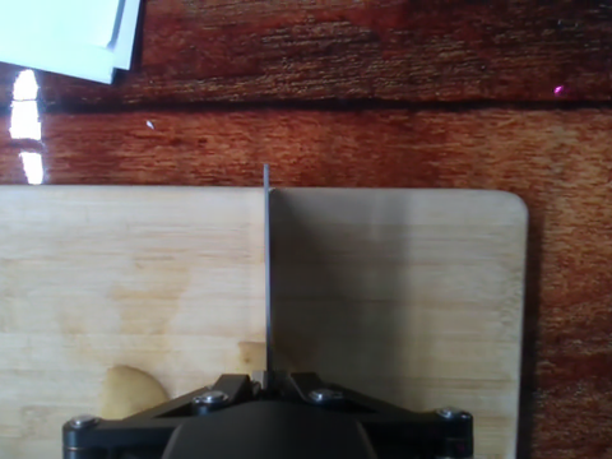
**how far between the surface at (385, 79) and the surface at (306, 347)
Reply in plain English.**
distance from the surface at (385, 79) to the surface at (306, 347) is roughly 14.8 centimeters

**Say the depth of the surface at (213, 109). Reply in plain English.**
In camera coordinates, the surface at (213, 109) has a depth of 31.0 centimeters.

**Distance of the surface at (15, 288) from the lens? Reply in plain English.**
As far as I can tell, the surface at (15, 288) is 30.1 centimeters from the camera.

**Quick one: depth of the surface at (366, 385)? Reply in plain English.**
In camera coordinates, the surface at (366, 385) has a depth of 30.6 centimeters.

